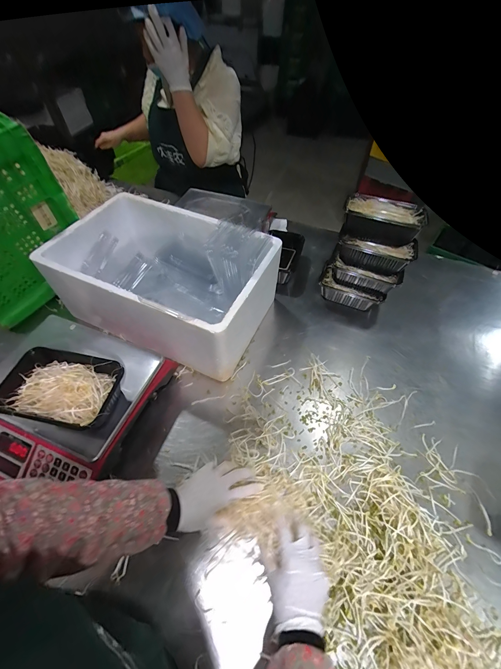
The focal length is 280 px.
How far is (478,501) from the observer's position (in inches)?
20.55

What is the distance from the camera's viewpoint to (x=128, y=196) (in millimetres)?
755

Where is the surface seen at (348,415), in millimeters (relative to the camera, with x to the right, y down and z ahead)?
(215, 176, 616)

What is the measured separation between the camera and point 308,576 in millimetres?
406

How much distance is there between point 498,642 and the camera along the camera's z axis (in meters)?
0.413

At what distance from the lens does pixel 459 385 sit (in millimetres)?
679

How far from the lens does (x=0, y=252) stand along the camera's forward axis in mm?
654

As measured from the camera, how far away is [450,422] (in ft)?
2.005

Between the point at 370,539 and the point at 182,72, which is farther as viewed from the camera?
the point at 182,72

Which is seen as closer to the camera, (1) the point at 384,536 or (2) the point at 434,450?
(1) the point at 384,536

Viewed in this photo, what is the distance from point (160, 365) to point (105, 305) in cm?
20.5

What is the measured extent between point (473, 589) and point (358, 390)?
0.358 metres

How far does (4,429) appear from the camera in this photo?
511 millimetres

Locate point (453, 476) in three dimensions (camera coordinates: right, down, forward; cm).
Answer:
(39.1, 27.4, 54.4)

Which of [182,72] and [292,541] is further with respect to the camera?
[182,72]

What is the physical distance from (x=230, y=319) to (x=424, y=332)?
0.581 m

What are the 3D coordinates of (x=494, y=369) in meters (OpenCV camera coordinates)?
(0.619, 0.088, 0.713)

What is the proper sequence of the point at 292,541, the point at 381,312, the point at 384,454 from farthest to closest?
the point at 381,312
the point at 384,454
the point at 292,541

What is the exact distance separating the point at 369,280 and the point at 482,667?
0.679 m

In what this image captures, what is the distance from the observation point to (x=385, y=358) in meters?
0.703

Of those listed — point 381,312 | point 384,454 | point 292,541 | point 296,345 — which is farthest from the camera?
point 381,312

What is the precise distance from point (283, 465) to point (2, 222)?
81.7cm

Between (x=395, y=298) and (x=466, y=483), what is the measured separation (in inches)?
19.47
